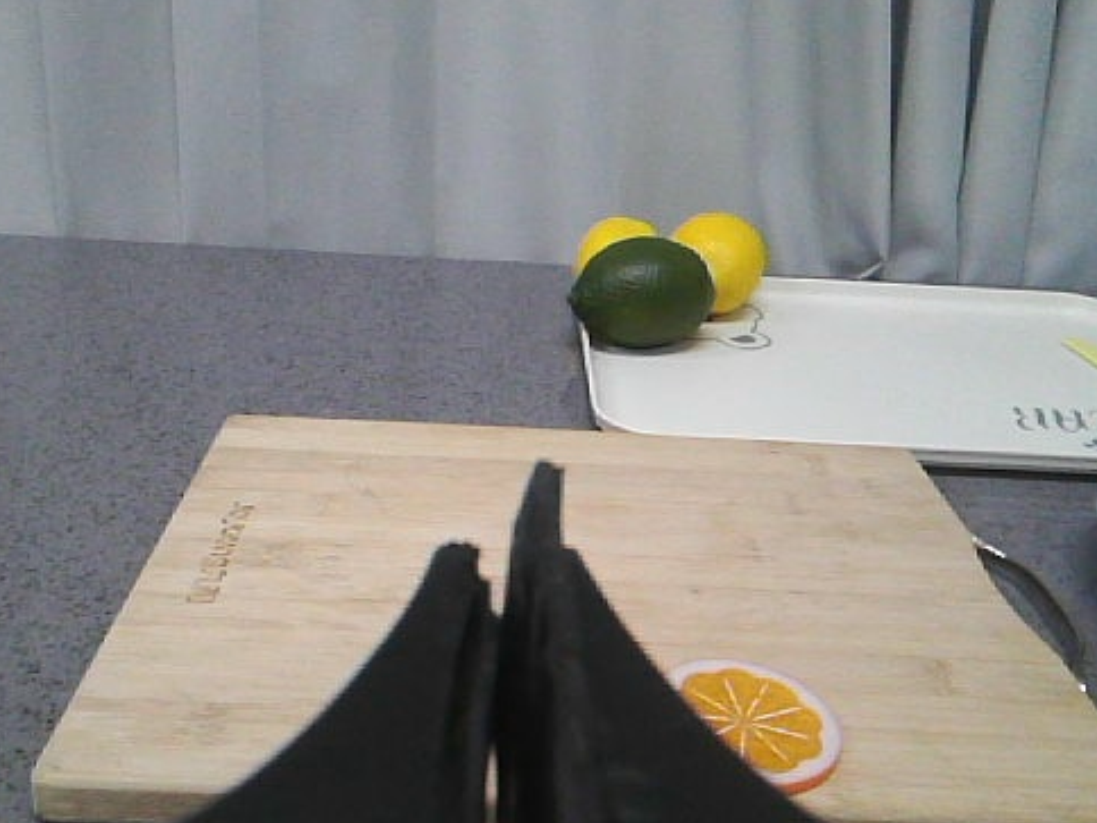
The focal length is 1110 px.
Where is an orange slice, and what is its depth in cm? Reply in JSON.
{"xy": [767, 713], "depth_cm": 35.3}
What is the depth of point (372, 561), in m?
0.43
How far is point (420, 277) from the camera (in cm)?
80.5
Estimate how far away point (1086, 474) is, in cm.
56.4
